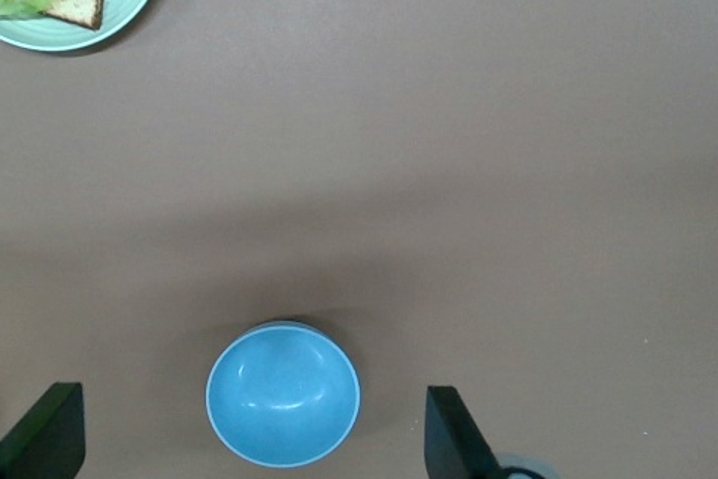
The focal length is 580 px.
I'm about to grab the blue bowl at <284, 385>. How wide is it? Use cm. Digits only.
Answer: 12.8
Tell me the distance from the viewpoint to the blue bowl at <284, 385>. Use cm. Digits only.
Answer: 54.4
